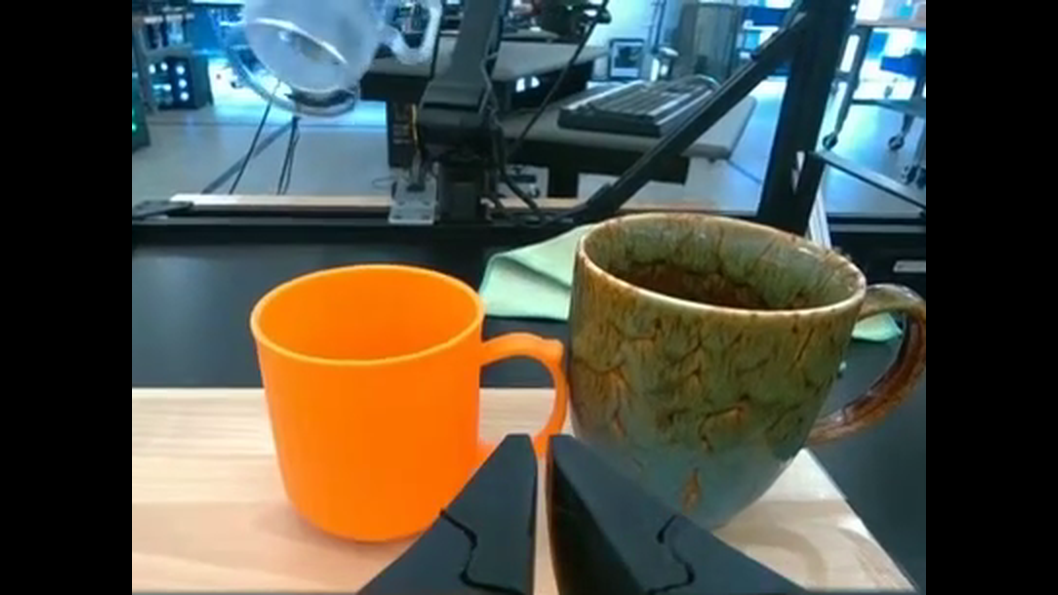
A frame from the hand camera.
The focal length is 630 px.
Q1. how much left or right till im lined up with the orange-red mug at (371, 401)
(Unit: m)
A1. For the fingers to line up with the orange-red mug at (371, 401), the hand should shift 0.047 m to the left.

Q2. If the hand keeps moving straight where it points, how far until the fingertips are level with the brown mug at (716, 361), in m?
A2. In the gripper's forward direction, the gap from the tips to the brown mug at (716, 361) measures 0.058 m.

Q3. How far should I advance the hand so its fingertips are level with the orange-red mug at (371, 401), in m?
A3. The remaining forward travel before the fingers are even with the orange-red mug at (371, 401) is 0.090 m.

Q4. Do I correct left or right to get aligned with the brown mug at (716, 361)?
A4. Compared with the jaws, the brown mug at (716, 361) is off to the right.

